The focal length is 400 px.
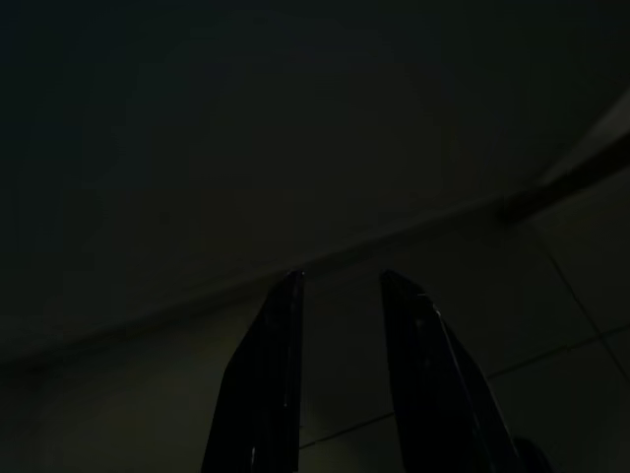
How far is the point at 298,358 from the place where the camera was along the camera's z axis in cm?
8.2

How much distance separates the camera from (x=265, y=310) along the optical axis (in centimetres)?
8.9
